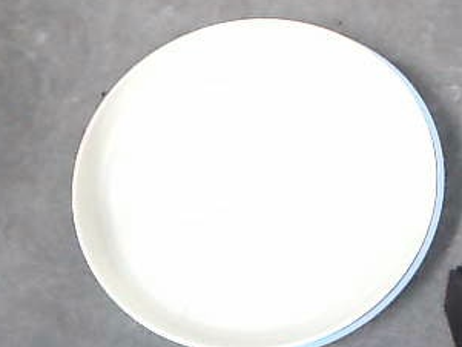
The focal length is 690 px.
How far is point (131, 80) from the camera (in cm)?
44.9
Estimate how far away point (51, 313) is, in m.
0.419
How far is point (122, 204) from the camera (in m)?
0.424
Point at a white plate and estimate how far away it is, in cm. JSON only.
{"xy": [257, 188], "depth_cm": 40.9}
